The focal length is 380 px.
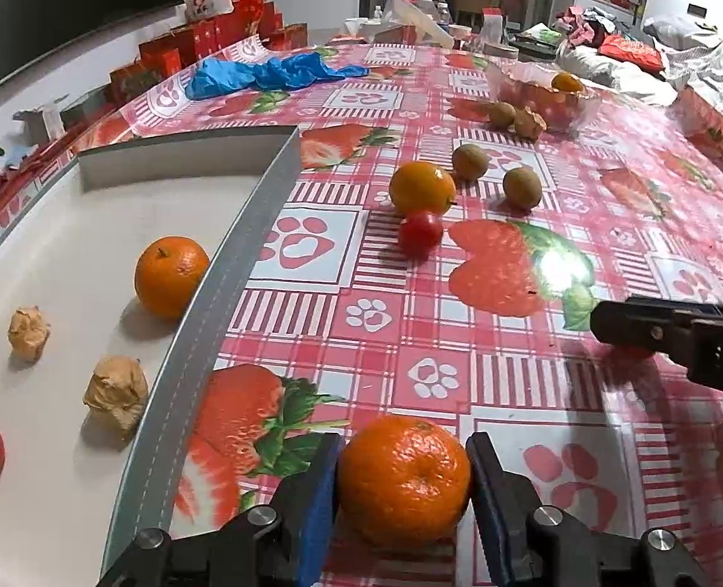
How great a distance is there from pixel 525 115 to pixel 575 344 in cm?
23.8

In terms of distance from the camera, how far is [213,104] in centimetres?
39.8

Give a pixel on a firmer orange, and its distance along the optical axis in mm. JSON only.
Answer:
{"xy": [404, 479], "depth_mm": 86}

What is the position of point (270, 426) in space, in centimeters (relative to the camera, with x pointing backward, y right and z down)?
(-13.4, -3.5, 4.9)

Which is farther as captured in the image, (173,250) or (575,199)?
(575,199)

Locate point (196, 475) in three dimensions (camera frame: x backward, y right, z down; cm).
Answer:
(-12.1, -6.3, 6.4)

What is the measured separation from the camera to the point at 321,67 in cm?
41.8

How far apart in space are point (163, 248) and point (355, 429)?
11.2 centimetres

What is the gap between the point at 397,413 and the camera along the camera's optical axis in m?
0.137

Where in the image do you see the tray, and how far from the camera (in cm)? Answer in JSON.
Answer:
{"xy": [202, 349], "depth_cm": 13.9}

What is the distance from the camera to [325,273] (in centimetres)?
18.7

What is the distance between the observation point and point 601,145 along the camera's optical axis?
32.2 cm

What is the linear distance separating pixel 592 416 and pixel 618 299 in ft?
0.261

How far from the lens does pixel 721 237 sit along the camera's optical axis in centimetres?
22.8

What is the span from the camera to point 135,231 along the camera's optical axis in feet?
0.712

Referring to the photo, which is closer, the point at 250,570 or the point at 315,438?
the point at 250,570

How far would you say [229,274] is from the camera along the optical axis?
6.28 inches

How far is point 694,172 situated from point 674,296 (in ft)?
0.991

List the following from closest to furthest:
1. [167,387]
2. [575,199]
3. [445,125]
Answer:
1. [167,387]
2. [575,199]
3. [445,125]
